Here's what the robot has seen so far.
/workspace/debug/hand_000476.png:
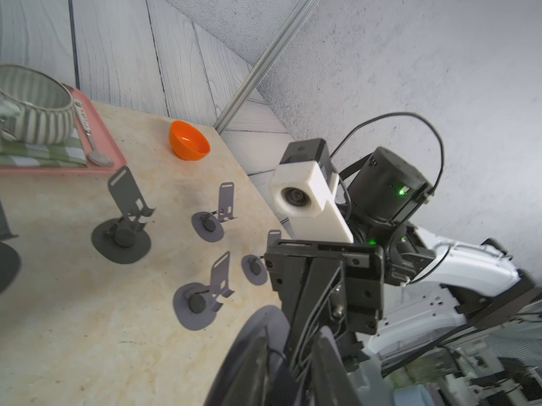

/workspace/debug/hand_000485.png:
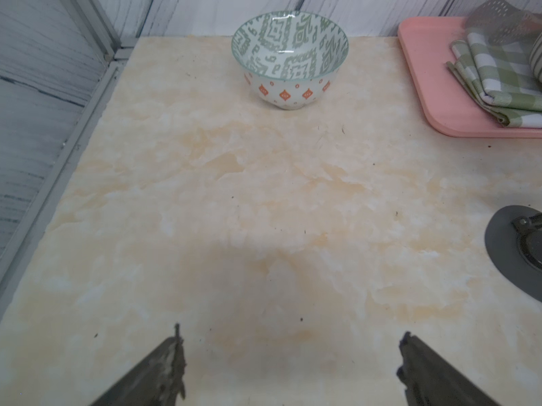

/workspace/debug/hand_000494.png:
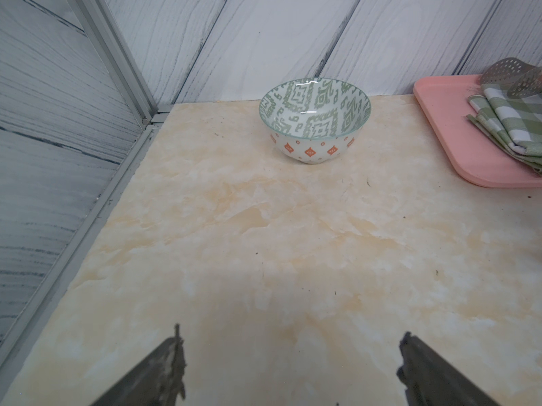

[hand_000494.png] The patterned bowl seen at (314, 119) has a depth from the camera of 33.2 centimetres.
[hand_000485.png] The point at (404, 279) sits 17.8 centimetres from the camera.
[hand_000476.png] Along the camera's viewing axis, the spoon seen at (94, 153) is 46.0 centimetres out.
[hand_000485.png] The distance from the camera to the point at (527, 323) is 15.7 centimetres.
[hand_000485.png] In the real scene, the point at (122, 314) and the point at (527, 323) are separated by 31.2 centimetres, point to point.
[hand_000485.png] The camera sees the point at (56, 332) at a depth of 17.7 centimetres.
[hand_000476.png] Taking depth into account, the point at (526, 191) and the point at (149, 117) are 98.9 centimetres apart.
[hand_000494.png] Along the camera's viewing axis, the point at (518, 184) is 21.5 centimetres out.
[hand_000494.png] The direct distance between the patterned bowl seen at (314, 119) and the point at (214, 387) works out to 31.0 centimetres.
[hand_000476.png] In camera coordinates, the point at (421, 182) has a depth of 20.0 centimetres.
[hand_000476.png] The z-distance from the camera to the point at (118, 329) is 32.6 centimetres.
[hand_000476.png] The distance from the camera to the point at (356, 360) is 44.6 centimetres.
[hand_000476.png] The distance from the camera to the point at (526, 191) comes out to 52.6 centimetres.
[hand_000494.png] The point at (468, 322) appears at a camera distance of 15.6 centimetres.
